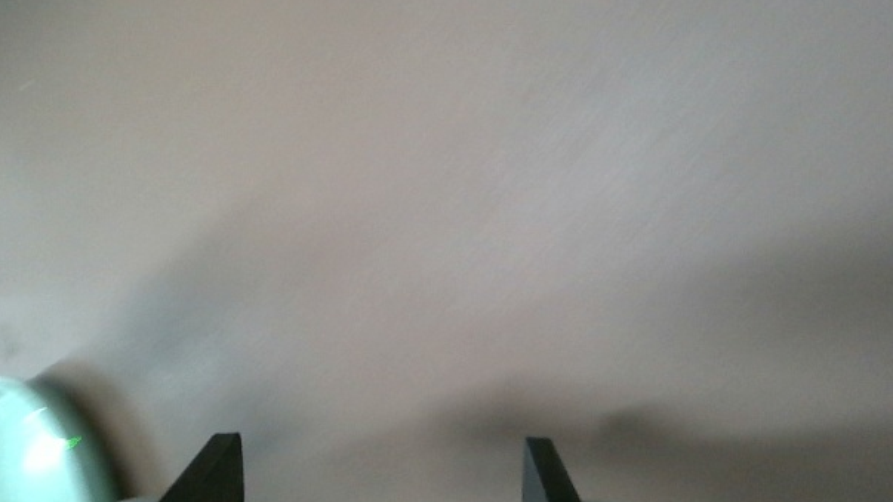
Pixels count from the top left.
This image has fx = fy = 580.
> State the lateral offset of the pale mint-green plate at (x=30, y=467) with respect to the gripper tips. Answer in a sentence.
The TCP must translate sideways to align with the pale mint-green plate at (x=30, y=467), by 28.8 cm left.
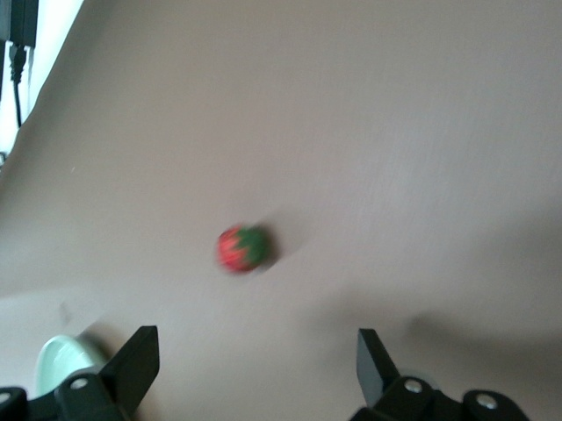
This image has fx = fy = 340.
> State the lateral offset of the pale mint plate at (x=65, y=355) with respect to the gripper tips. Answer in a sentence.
The TCP must translate sideways to align with the pale mint plate at (x=65, y=355), by 27.2 cm left.
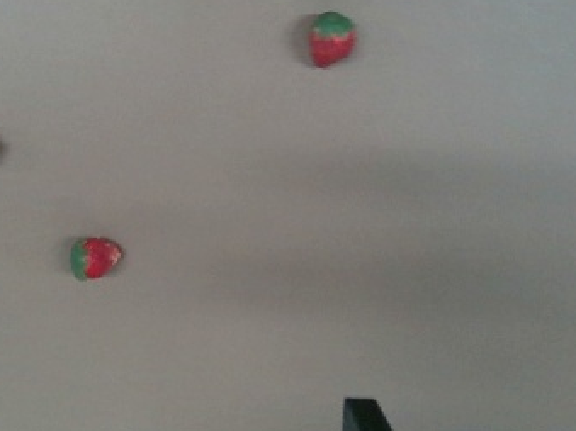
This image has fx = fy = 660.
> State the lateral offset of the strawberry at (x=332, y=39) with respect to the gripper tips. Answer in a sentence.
The TCP must translate sideways to align with the strawberry at (x=332, y=39), by 10.4 cm right.
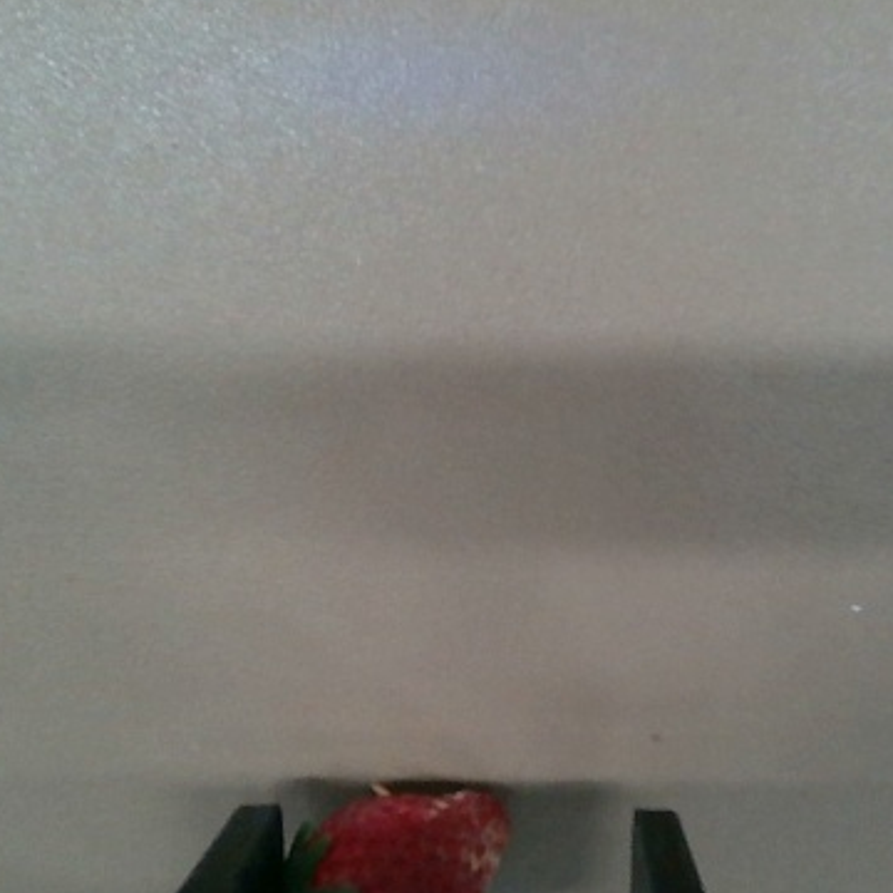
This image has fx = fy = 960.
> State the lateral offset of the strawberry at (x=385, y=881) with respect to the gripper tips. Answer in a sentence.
The TCP must translate sideways to align with the strawberry at (x=385, y=881), by 1.0 cm left.
